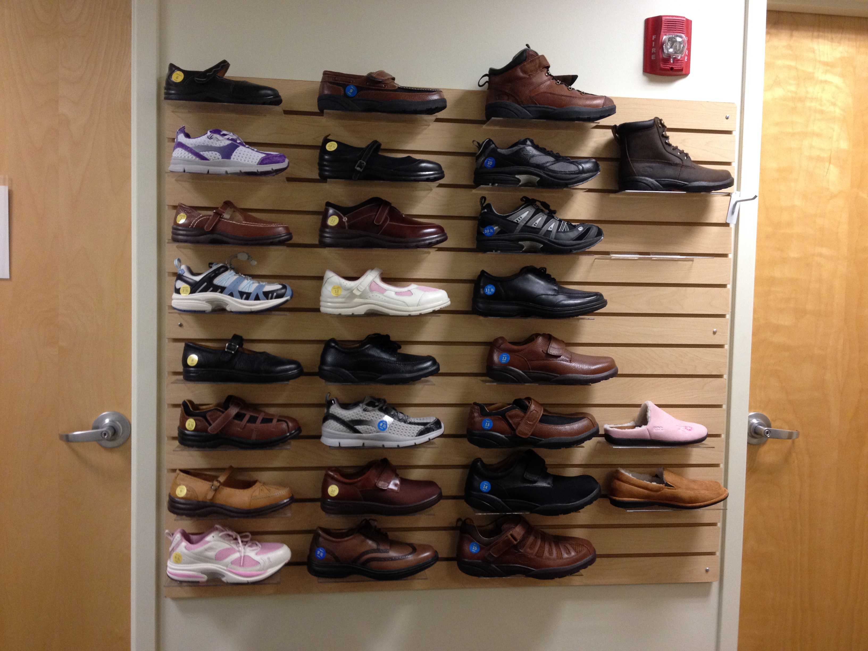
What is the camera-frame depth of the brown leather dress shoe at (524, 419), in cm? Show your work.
Opposite edges: (468, 422), (598, 424)
Real span across the line of sight ≈ 31.4 cm
Span in the image = √((598 - 468)² + (424 - 422)²) = 130 px
Focal length ≈ 880 px
Depth = focal length · real span / span in the image = 880 · 31.4 / 130 = 212.6 cm
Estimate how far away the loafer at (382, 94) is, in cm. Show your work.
Opposite edges: (318, 90), (443, 94)
Real span across the line of sight ≈ 28.9 cm
Span in the image = √((443 - 318)² + (94 - 90)²) = 125 px
Depth = focal length · real span / span in the image = 880 · 28.9 / 125 = 203.5 cm
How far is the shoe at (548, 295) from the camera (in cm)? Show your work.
Opposite edges: (472, 296), (607, 301)
Real span across the line of sight ≈ 32.1 cm
Span in the image = √((607 - 472)² + (301 - 296)²) = 135 px
Depth = focal length · real span / span in the image = 880 · 32.1 / 135 = 209.2 cm
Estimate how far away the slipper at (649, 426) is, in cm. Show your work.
Opposite edges: (604, 427), (706, 427)
Real span across the line of sight ≈ 25.0 cm
Span in the image = 706 - 604 = 102 px
Depth = focal length · real span / span in the image = 880 · 25.0 / 102 = 215.7 cm
